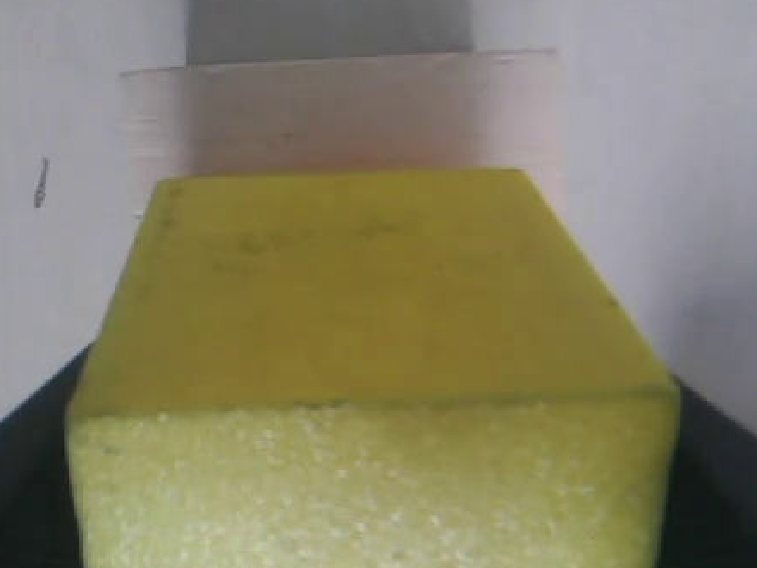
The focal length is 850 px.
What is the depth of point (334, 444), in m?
0.078
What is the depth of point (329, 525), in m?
0.071
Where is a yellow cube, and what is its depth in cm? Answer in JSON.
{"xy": [370, 391], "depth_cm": 7.9}
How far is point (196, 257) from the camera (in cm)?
10.3
